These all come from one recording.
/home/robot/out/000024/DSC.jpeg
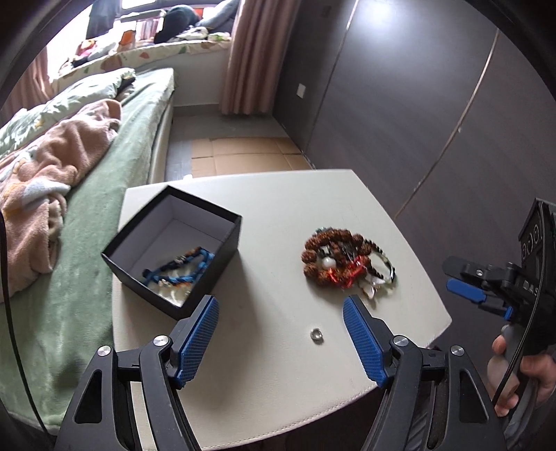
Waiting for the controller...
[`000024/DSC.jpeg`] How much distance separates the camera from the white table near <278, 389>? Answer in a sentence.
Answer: It's about 0.170 meters away.
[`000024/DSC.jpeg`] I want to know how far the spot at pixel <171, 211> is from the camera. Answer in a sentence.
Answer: I'd say 0.250 meters.
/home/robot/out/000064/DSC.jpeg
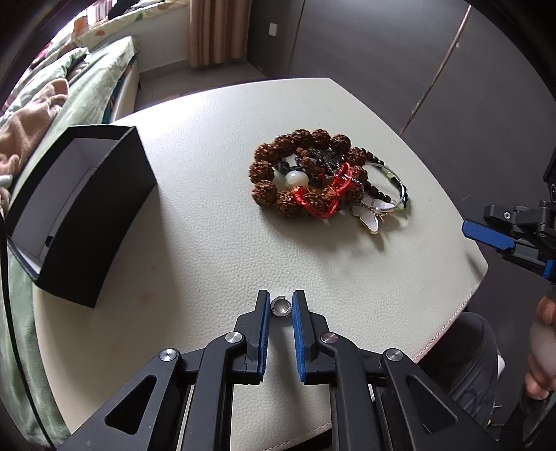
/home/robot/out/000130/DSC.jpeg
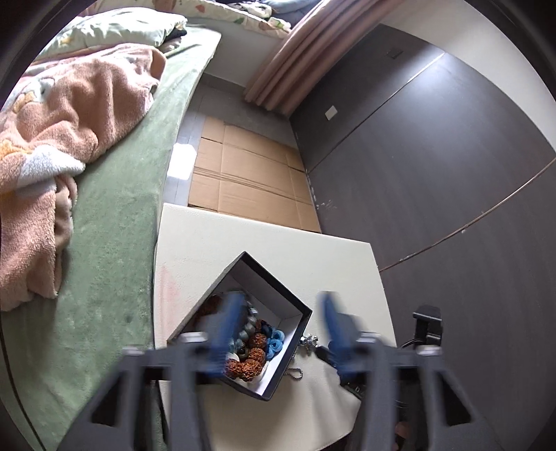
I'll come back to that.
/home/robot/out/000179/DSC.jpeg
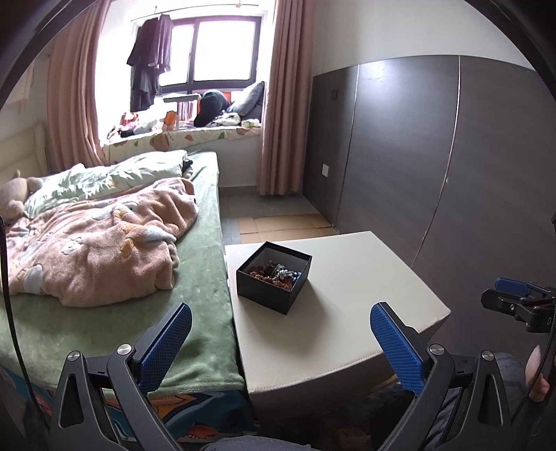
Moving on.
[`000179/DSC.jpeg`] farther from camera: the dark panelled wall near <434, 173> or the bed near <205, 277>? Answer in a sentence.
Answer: The dark panelled wall sits farther back.
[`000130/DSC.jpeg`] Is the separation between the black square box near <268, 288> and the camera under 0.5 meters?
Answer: Yep.
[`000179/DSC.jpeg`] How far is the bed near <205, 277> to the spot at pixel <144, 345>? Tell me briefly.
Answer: Around 0.371 meters.
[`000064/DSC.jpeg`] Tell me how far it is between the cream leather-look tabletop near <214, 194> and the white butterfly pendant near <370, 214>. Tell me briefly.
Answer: roughly 0.123 meters
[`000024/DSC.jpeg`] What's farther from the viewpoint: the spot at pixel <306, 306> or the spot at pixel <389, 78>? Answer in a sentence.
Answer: The spot at pixel <389, 78>, it's more distant.
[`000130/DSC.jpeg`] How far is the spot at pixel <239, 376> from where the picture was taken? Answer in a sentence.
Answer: Its depth is about 0.161 meters.
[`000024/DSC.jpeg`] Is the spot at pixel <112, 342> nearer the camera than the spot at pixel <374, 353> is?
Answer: Nope.
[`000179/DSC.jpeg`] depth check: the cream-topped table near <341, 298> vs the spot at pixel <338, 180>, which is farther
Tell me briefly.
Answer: the spot at pixel <338, 180>
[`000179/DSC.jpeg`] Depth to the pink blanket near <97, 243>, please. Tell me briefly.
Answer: 0.343 meters from the camera.
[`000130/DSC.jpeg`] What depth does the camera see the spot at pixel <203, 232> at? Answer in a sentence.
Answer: Its depth is about 0.264 meters.
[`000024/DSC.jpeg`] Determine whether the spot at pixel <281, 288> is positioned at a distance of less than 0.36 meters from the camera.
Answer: Yep.
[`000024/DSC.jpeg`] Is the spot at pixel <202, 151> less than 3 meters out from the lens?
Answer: Yep.
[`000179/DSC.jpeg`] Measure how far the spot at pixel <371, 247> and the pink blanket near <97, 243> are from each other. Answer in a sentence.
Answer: My estimate is 0.693 meters.
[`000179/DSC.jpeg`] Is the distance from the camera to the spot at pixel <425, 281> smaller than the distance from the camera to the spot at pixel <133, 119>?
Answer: Yep.
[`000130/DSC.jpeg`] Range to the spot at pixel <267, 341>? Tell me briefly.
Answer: Around 0.219 meters.
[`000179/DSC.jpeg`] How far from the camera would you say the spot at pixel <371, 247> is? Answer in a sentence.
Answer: It's about 0.560 meters away.
